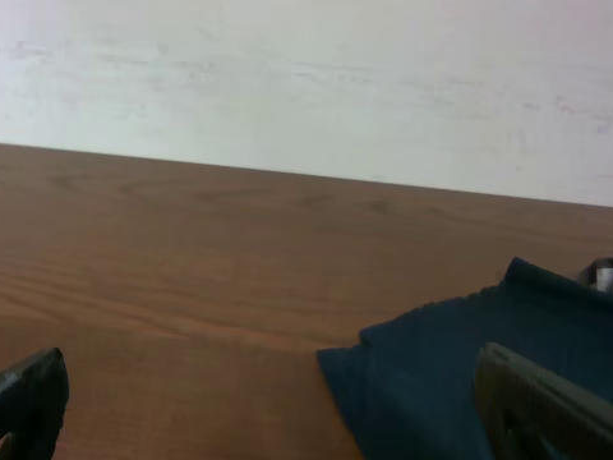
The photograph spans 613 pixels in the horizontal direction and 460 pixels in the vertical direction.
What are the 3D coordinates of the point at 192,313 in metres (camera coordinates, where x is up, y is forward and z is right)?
(-0.070, 0.341, -0.096)

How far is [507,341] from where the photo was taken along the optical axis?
0.356 metres

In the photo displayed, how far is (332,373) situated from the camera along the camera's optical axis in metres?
0.306

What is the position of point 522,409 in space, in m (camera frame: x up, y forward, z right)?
(-0.034, 0.083, 0.041)

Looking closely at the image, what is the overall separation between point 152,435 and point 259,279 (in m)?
0.173

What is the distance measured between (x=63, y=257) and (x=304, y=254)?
9.47 inches

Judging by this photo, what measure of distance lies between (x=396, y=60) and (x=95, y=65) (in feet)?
1.315

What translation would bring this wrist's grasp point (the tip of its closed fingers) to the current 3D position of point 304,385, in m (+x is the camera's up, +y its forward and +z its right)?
(-0.075, 0.200, 0.007)

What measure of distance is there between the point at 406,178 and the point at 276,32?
0.266m

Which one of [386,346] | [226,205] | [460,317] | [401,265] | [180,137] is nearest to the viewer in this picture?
[386,346]

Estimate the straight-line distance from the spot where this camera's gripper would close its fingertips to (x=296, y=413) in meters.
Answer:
0.200

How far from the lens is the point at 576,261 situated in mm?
487

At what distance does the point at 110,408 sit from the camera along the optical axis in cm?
25.7

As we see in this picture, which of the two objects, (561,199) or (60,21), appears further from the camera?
(561,199)

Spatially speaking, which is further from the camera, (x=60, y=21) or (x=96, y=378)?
(x=60, y=21)

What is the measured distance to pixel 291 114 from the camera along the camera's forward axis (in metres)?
0.566

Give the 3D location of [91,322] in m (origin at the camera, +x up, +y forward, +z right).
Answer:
(-0.075, 0.317, -0.173)

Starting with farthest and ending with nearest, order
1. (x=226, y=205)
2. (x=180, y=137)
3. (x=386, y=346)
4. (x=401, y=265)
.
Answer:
(x=180, y=137), (x=226, y=205), (x=401, y=265), (x=386, y=346)

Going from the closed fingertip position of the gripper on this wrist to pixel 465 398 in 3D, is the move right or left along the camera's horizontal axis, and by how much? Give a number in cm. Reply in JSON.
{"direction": "right", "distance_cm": 12.0}

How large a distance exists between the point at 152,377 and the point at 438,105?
47.2 cm

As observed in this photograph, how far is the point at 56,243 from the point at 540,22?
0.596m

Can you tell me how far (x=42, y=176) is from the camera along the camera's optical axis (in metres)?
0.518

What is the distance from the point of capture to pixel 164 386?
0.277m

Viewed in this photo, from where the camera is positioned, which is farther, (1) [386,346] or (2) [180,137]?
(2) [180,137]

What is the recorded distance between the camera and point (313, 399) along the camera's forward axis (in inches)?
11.27

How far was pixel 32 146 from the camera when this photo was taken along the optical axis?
600 millimetres

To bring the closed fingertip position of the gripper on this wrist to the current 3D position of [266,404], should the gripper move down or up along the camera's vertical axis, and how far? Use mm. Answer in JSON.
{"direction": "down", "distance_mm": 83}
